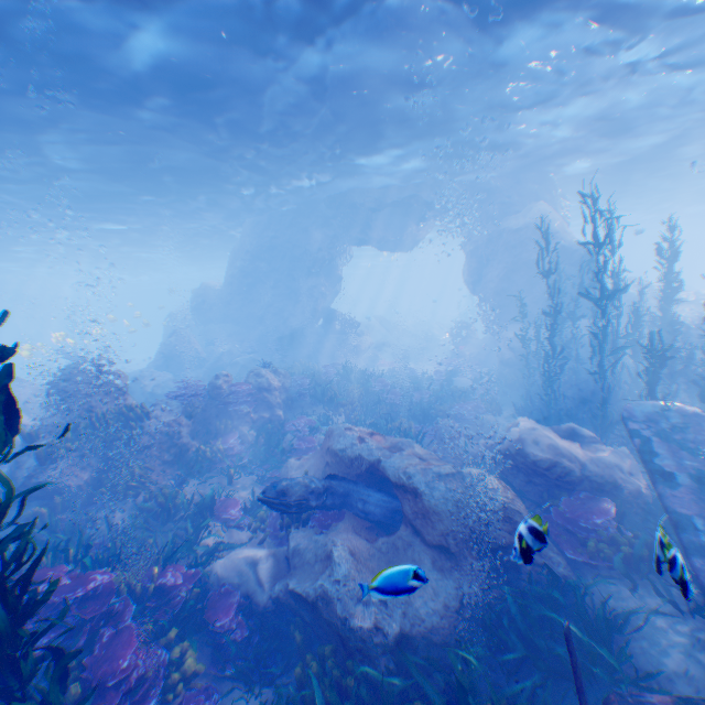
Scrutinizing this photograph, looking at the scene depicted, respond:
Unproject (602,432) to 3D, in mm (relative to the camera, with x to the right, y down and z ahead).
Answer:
(8250, 2641, 11656)

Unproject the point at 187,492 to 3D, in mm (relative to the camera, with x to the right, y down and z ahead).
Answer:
(-4964, 4233, 10625)

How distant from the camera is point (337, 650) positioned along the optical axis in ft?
20.6

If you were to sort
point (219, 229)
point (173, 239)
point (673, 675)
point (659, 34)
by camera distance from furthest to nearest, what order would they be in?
point (173, 239) → point (219, 229) → point (659, 34) → point (673, 675)

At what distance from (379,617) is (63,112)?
17.0 m

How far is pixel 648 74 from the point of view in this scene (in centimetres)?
1266

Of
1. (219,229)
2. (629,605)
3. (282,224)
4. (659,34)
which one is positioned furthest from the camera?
(219,229)

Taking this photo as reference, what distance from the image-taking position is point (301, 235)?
25719 millimetres

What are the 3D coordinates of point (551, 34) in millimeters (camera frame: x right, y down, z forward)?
(5746, -9185, 10188)

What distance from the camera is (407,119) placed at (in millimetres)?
14266

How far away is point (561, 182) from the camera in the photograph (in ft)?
82.6

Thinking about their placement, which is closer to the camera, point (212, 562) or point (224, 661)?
point (224, 661)

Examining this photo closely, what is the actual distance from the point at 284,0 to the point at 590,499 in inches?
524

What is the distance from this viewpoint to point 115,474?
34.3 feet

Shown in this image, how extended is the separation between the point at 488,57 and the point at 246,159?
1078 cm

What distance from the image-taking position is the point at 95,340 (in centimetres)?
5062

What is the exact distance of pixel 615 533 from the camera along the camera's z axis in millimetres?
7211

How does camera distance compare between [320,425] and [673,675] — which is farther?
[320,425]

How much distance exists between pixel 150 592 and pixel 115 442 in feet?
17.6

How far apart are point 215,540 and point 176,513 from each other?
1.51 m

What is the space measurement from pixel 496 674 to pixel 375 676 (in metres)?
1.98

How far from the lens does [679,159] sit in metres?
22.5

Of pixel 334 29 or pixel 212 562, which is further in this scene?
pixel 334 29
